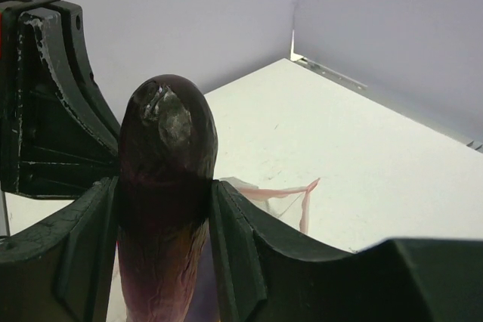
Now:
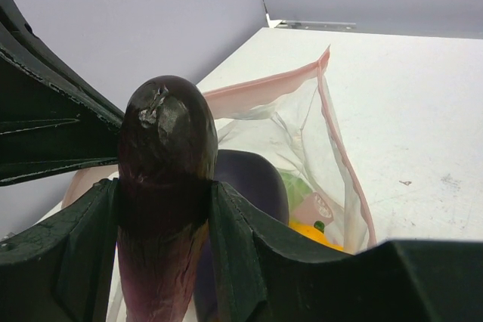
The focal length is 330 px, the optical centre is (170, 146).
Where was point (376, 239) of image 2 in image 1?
hidden
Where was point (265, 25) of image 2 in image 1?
[287, 56]
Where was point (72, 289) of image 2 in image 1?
on the gripper
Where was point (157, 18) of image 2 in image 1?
[190, 22]
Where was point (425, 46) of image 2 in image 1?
[415, 132]
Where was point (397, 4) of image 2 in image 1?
[406, 84]
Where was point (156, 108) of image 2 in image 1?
moved
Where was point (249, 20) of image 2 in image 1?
[274, 47]
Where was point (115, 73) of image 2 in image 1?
[135, 62]
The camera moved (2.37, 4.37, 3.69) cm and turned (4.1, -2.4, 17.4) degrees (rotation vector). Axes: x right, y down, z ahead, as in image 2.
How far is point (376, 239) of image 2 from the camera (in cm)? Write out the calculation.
Match in image 1: hidden, so can't triangulate
Estimated depth ≈ 33.2 cm
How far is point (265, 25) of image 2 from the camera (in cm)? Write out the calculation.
Match in image 1: (287, 56)
Lens distortion: small
Without the rotation = (287, 56) rotated by (-4.1, 2.4, -17.4) degrees = (271, 47)
Parallax in y = 47 − 25 = 22 px
Pixels from centre = 47 − 146 = -99 px
Depth = (focal length × move down − pixels from centre × move ahead) / parallax = (330 × 4.37 − (-99) × 3.69) / 22 = (1442.1 − (-365.31)) / 22 = 1807.41 / 22 = 82.2 cm
